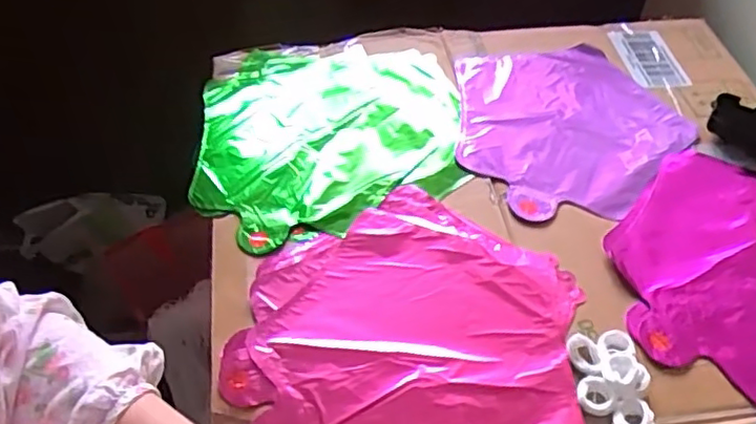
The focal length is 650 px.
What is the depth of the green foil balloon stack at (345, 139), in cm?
62.4
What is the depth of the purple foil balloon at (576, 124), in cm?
64.2
